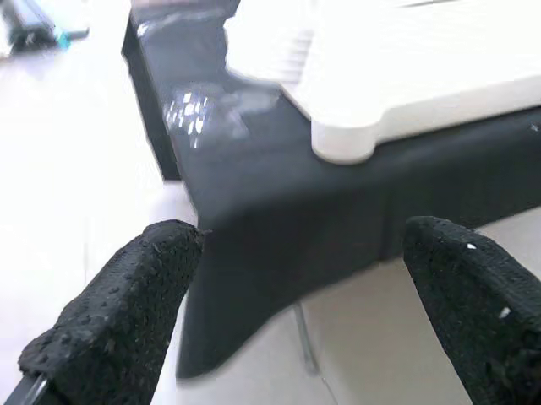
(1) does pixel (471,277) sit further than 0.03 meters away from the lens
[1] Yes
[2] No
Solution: 1
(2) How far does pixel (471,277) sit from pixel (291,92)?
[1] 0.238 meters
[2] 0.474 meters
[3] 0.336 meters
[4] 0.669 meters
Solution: 3
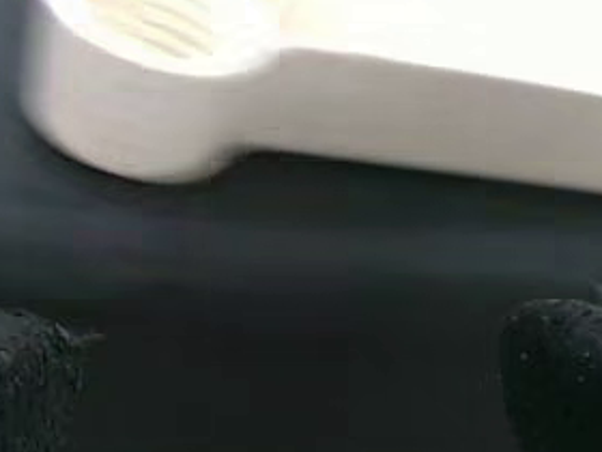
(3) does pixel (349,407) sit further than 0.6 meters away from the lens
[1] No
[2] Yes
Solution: 1
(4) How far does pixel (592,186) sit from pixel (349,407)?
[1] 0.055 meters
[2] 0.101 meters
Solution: 2
